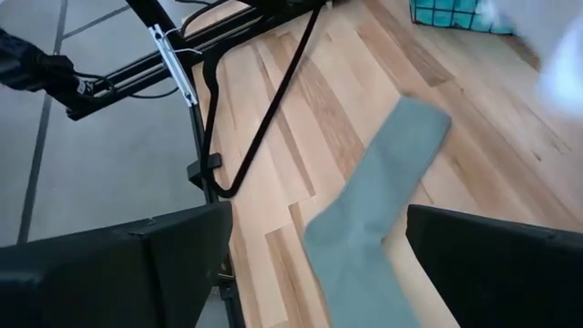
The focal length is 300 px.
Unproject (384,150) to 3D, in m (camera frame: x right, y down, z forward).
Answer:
(0.130, -0.022, 0.422)

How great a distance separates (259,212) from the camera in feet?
1.42

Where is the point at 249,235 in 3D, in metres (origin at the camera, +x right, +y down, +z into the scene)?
(-0.063, 0.099, 0.420)

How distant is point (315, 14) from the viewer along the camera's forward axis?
0.58 meters

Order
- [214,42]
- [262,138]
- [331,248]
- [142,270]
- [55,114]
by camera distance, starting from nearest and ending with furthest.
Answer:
1. [142,270]
2. [331,248]
3. [262,138]
4. [214,42]
5. [55,114]

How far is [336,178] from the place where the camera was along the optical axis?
42.4 cm

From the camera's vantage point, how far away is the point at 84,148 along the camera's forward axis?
6.536ft

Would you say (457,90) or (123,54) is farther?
(123,54)

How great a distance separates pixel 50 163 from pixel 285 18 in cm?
220.0

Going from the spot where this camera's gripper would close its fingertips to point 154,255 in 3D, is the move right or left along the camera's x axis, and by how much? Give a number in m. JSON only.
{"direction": "left", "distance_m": 0.041}

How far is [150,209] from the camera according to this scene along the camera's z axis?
1.60 m

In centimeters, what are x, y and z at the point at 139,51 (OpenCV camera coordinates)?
(-125.0, -93.1, 238.8)

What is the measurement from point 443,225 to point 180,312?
0.07 m

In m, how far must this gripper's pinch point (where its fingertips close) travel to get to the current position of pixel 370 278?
0.27

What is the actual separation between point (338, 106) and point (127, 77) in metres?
0.48

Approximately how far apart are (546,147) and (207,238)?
0.45 meters

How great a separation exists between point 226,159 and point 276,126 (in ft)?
0.33

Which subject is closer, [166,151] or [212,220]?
[212,220]

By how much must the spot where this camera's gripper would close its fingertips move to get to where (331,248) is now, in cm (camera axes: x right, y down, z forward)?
(3.7, 8.6, 26.6)

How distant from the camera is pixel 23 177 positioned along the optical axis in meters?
2.03

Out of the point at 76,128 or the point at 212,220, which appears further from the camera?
the point at 76,128

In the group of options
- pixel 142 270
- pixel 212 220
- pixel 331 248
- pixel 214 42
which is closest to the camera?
pixel 142 270

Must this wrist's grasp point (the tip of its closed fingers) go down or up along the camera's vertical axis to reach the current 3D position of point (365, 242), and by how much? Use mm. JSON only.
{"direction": "down", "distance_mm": 77}

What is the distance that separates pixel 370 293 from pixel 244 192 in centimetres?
22.6

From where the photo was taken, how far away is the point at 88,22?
9.480 feet

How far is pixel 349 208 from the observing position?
1.298 ft

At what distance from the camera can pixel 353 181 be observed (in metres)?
0.41
